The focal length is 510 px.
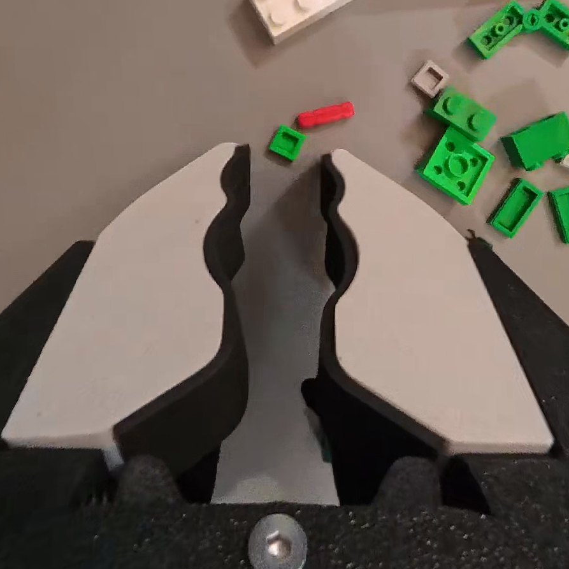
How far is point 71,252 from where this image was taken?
9.1cm

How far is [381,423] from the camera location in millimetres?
71

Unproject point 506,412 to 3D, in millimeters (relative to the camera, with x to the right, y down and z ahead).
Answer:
(28, 15, 70)

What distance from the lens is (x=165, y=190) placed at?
0.10 meters

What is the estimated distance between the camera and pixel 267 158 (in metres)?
0.14

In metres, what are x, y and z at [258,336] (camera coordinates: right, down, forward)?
(-0.008, 0.013, 0.156)

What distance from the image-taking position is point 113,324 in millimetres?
79

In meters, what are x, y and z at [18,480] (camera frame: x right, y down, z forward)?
(-0.030, 0.021, 0.063)

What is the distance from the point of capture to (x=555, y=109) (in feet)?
0.46

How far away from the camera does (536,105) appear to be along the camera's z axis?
140mm

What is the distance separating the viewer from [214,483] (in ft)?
0.55

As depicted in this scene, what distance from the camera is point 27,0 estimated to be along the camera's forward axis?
0.13 meters
